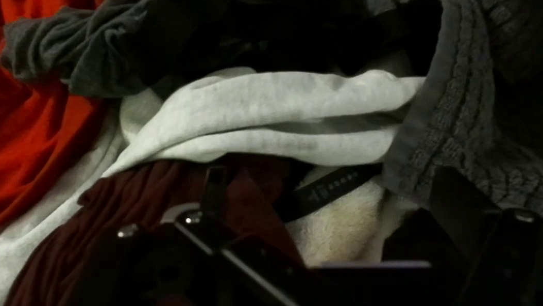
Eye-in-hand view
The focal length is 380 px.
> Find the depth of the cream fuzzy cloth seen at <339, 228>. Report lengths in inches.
Its depth is about 8.9 in.
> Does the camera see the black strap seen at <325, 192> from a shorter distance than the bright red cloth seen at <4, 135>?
Yes.
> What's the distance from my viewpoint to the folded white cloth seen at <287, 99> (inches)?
Somewhere near 8.4 in.
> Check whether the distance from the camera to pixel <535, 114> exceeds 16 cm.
Yes.
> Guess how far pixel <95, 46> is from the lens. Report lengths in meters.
0.243 m, roughly.
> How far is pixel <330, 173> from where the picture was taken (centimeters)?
The depth is 23.6 cm.
